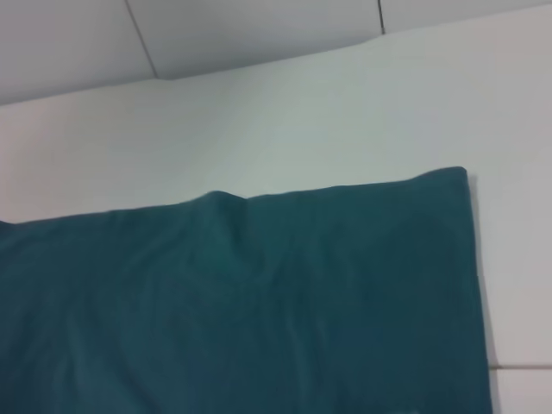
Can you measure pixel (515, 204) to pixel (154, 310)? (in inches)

11.8 in

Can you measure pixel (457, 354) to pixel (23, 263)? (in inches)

16.9 in

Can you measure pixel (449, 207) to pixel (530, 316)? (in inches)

4.8 in

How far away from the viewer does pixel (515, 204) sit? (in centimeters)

41.6 cm

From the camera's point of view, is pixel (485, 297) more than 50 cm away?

nope

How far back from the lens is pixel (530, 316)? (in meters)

0.329 m

